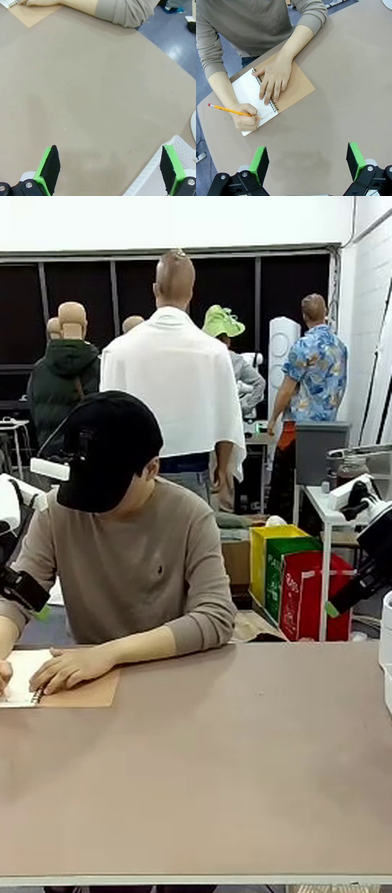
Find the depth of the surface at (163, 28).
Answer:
174.6 centimetres, roughly.
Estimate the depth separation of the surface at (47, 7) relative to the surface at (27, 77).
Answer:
Estimated 8.7 centimetres.
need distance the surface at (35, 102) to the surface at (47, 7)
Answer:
Around 32.1 centimetres, point to point.
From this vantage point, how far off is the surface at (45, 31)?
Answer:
It's 49.9 centimetres away.
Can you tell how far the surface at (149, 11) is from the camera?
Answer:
It's roughly 49.5 centimetres from the lens.
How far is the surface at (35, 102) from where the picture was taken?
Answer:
The camera is 42.7 centimetres from the surface at (35, 102).
